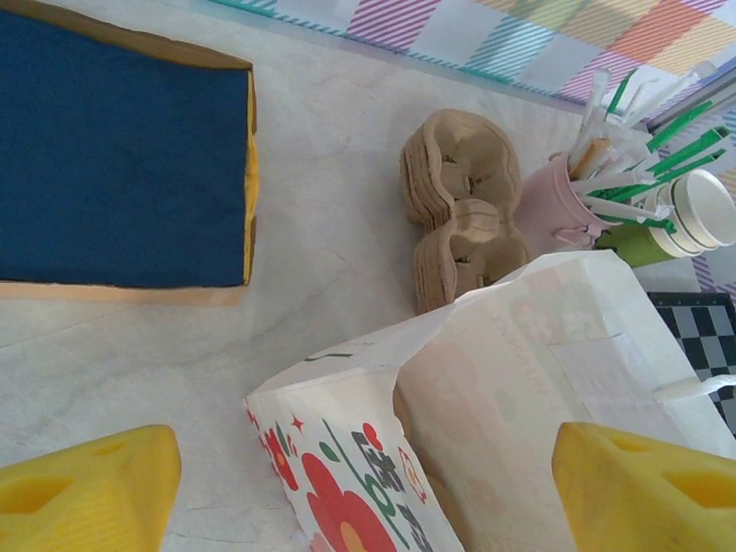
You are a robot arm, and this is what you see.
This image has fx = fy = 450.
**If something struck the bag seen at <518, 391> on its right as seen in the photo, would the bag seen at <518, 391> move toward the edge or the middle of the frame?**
the middle

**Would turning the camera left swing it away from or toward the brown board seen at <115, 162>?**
toward

